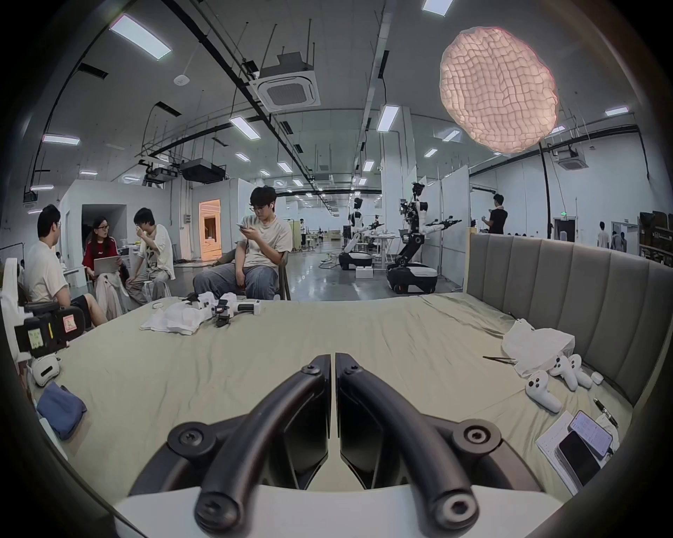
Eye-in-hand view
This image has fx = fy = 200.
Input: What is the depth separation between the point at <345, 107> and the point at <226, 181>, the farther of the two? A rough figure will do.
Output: Approximately 119 centimetres.
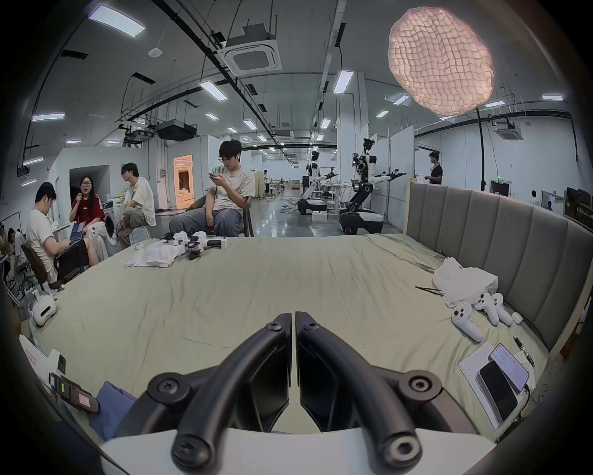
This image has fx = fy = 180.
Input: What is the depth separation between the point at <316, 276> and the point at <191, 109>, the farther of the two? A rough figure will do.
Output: Approximately 444 centimetres.
